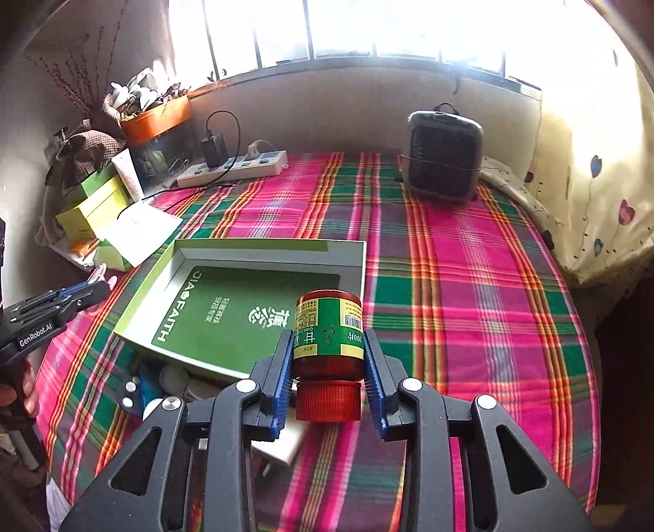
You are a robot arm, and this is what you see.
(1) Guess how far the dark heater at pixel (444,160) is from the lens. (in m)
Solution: 0.297 m.
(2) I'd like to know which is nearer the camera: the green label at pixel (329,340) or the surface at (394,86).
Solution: The green label at pixel (329,340).
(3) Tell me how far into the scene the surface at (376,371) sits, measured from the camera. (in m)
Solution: 0.085 m.
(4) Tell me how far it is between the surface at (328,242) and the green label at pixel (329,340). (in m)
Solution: 0.161 m.
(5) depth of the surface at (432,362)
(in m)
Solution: 0.187 m.
